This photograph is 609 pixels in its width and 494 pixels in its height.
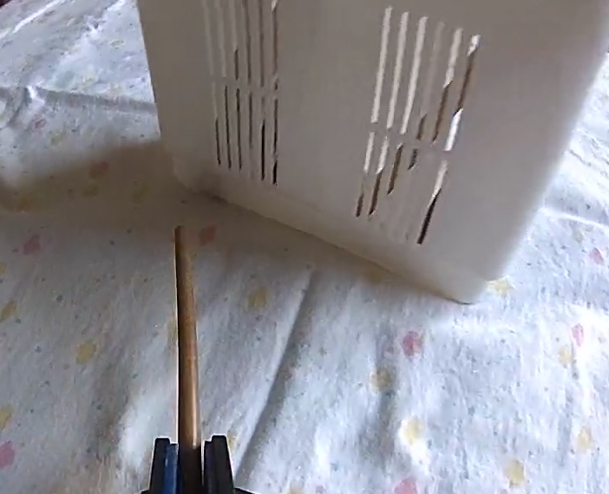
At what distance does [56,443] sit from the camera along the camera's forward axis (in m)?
0.137

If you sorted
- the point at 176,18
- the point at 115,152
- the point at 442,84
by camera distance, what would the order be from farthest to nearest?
the point at 115,152 → the point at 176,18 → the point at 442,84

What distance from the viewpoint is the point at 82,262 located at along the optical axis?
7.16 inches

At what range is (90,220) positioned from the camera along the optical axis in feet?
0.643

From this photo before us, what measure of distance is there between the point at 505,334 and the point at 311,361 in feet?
0.231

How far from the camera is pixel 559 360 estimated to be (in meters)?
0.172

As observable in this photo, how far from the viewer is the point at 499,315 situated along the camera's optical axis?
18.2cm

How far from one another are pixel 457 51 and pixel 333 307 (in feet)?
0.300

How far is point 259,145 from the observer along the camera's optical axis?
17.5 centimetres

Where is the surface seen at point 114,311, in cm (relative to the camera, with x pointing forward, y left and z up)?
(16.9, 6.3, -2.1)

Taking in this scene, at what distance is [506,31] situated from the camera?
0.364ft

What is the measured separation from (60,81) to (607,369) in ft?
0.975

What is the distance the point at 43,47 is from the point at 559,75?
1.014 ft

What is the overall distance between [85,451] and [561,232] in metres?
0.203

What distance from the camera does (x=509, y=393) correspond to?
16.1 centimetres

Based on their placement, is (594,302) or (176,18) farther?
(594,302)

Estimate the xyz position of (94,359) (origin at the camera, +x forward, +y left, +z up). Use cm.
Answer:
(15.7, 6.6, -3.5)

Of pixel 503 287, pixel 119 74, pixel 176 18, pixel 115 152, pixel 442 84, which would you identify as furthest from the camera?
pixel 119 74

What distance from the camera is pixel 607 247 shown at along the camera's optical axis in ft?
0.693

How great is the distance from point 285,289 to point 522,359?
85mm

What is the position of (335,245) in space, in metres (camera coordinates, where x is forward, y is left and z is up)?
(0.193, -0.011, 0.001)

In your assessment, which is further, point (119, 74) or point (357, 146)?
point (119, 74)

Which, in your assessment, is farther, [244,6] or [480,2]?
[244,6]
